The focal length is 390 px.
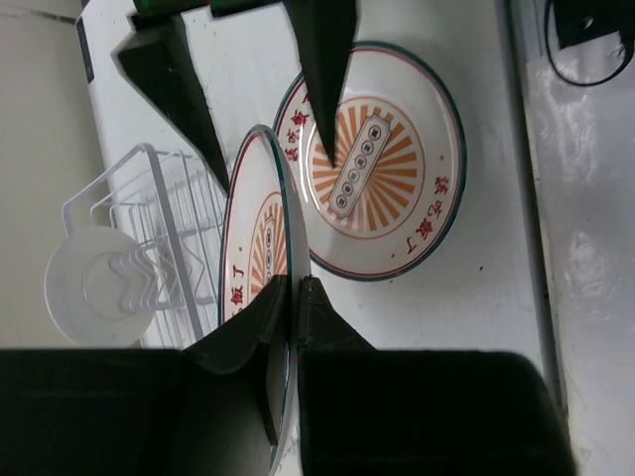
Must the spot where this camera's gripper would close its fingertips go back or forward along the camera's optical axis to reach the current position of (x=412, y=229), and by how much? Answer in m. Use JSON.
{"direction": "forward", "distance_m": 0.172}

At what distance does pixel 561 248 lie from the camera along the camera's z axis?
0.255 metres

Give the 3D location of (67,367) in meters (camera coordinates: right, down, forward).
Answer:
(-0.021, 0.011, 0.033)

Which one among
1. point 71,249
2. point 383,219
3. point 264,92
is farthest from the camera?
point 71,249

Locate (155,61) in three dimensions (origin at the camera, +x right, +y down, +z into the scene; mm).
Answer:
(-63, -74, 158)

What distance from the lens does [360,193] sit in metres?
0.350

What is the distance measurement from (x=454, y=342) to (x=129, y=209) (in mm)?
592

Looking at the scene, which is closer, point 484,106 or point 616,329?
point 616,329

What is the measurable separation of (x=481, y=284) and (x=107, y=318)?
1.583 feet

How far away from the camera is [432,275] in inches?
12.83

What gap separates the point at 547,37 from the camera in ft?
0.792

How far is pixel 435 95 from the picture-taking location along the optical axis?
276mm

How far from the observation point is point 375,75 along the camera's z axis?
0.311 m

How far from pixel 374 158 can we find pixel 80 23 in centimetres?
67.1

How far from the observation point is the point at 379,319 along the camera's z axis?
0.370 meters

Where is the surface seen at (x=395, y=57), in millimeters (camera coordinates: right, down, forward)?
(63, -137, 287)

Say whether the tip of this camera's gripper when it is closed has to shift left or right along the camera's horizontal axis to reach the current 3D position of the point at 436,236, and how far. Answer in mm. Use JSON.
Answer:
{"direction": "right", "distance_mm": 101}

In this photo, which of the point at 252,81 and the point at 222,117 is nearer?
the point at 252,81

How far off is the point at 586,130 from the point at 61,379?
0.947 ft

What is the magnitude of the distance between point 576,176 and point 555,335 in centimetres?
11.0

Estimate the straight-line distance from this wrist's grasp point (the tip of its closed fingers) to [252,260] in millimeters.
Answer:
56

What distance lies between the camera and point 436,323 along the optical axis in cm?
33.2

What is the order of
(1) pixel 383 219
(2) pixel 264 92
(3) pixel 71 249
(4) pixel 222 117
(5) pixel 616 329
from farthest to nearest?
(3) pixel 71 249 → (4) pixel 222 117 → (2) pixel 264 92 → (1) pixel 383 219 → (5) pixel 616 329

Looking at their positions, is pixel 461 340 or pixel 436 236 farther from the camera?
pixel 461 340

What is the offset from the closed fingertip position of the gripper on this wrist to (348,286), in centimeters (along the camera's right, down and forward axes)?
(4.4, 2.7, 23.9)

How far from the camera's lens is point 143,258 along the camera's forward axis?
622 millimetres

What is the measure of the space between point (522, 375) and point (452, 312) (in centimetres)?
30.8
